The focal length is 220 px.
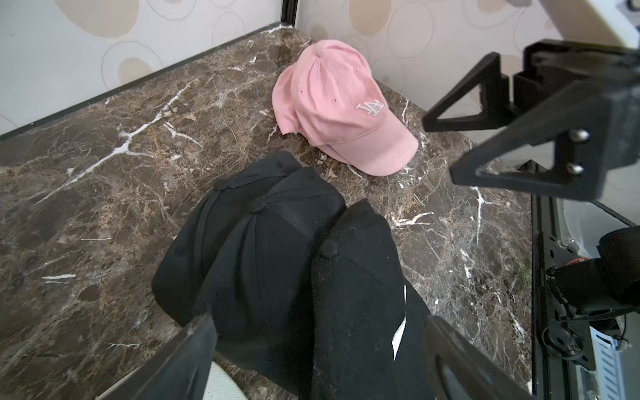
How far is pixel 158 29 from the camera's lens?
39.6cm

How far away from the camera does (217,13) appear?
46.9 centimetres

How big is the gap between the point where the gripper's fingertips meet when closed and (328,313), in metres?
0.064

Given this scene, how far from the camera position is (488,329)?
0.307 meters

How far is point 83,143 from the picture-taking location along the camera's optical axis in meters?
0.298

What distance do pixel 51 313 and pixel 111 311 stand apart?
0.047 meters

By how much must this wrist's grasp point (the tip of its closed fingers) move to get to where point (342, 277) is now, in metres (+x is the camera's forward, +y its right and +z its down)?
(0.071, 0.019, 0.003)

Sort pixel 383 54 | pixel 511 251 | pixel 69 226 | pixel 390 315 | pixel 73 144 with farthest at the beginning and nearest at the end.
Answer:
1. pixel 383 54
2. pixel 511 251
3. pixel 73 144
4. pixel 69 226
5. pixel 390 315

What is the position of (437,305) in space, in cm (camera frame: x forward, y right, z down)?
(30.6, 16.5, 13.6)

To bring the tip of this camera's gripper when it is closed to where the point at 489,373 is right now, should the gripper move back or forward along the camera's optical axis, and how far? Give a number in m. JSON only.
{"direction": "back", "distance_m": 0.032}

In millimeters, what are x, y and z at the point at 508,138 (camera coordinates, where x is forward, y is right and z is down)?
(138, 118, -35)

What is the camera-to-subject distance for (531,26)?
0.419 metres

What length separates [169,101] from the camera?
1.209 ft

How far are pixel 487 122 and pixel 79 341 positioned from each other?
43.8 centimetres

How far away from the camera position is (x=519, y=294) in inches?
13.71

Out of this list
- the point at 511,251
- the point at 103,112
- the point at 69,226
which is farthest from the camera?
the point at 511,251

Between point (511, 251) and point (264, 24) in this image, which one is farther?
point (264, 24)

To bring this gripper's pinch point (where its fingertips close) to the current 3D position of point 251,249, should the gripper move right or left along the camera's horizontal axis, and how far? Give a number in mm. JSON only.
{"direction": "left", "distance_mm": 53}

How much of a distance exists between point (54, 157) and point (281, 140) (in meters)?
0.291

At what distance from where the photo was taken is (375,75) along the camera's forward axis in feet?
2.036

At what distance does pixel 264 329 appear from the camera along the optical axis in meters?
0.164

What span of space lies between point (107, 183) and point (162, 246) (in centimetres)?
11.1

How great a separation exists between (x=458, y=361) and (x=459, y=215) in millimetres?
390

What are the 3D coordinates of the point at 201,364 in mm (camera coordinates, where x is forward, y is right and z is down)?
(86, -44, 59)

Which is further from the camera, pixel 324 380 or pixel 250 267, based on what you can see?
pixel 250 267

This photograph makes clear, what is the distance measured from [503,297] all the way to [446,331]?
0.363 metres

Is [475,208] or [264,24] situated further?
[264,24]
